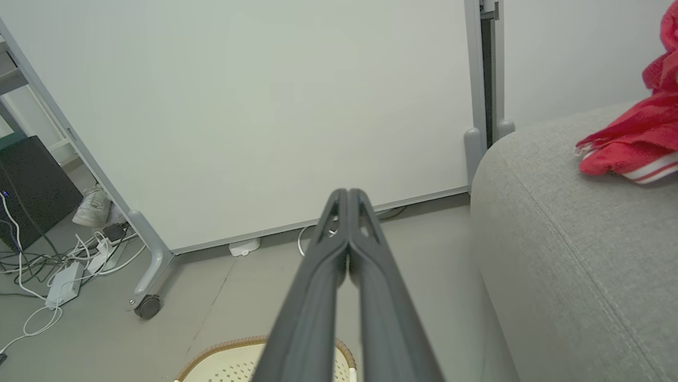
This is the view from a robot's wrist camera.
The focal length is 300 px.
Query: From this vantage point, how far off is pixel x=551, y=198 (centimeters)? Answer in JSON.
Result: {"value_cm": 30.2}
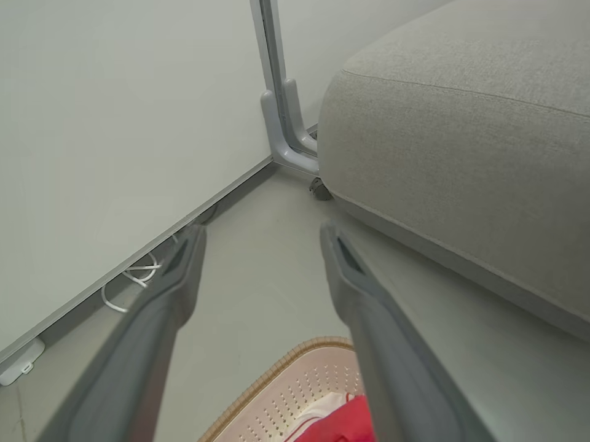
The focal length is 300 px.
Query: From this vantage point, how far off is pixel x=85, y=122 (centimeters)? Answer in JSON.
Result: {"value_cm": 43.6}
